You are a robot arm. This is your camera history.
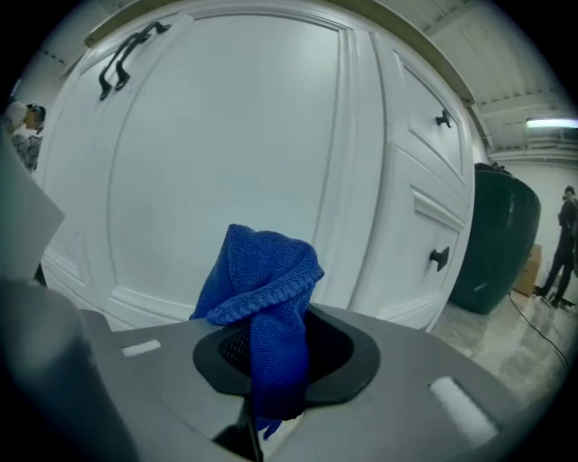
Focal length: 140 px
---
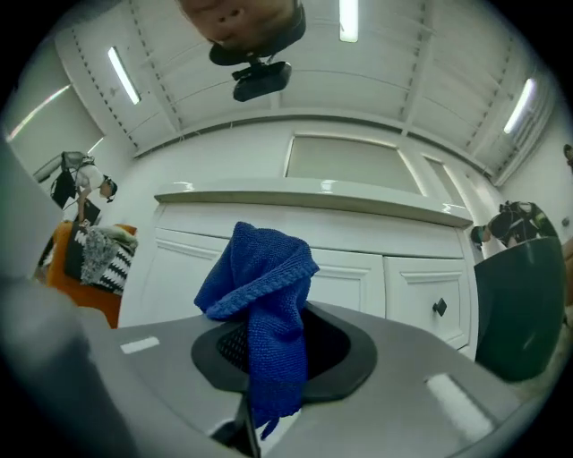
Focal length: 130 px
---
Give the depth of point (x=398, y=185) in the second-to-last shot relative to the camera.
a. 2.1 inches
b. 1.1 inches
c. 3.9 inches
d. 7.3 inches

c

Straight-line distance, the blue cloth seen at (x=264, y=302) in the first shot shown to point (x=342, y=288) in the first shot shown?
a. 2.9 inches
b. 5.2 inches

a

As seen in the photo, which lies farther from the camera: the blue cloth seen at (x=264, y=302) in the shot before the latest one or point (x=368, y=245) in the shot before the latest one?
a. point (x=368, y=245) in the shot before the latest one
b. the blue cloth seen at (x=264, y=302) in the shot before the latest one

a

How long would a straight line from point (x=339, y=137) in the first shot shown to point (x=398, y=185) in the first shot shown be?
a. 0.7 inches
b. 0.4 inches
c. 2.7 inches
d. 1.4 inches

c

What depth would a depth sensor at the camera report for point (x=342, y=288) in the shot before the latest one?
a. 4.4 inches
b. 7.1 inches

a

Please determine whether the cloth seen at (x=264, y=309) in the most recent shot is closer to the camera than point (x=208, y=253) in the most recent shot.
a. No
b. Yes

b

